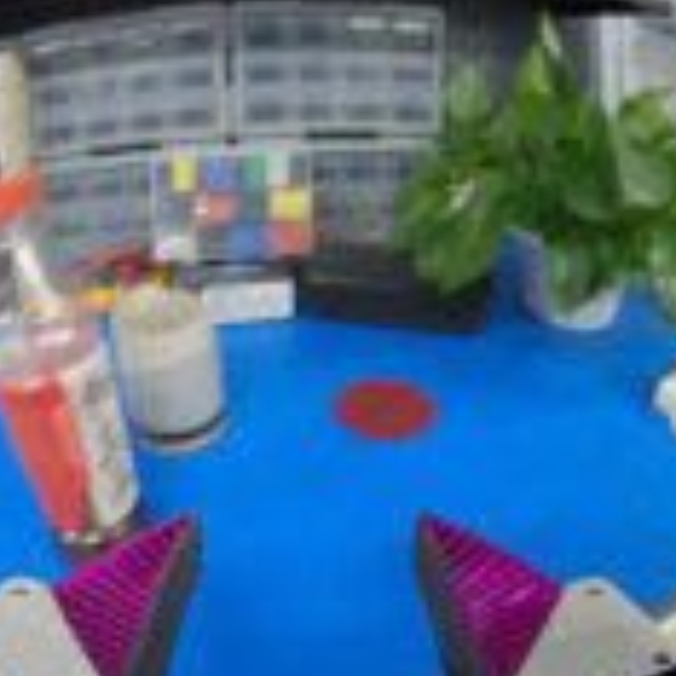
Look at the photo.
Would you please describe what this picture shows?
A gripper with purple ridged fingers reaches over a blue work surface with a red disc, a pale cup, a red-and-clear container and a leafy potted plant, with storage drawers behind.
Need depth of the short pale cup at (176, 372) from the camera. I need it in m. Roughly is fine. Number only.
0.34
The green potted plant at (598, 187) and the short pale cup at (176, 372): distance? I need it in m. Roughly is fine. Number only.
0.38
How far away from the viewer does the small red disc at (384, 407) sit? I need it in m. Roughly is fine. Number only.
0.43
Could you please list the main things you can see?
Plant, cup, bottle, red disc, drawers, gripper fingers
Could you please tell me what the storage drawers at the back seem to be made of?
Plastic
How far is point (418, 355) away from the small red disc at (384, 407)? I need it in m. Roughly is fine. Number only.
0.10
